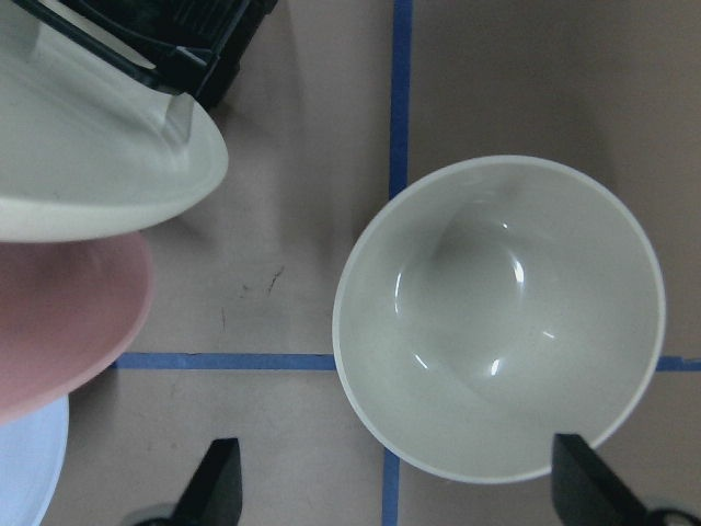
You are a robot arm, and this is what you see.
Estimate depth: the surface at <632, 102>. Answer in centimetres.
The depth is 28.2 cm.
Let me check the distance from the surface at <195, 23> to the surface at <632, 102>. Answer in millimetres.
About 236 mm, straight-line.
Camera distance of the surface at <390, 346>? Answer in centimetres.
It's about 28.4 cm away.
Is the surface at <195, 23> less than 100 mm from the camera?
No
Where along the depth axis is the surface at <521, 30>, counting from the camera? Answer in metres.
I'd say 0.272 m.
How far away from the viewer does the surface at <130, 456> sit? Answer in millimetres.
It's 308 mm away.
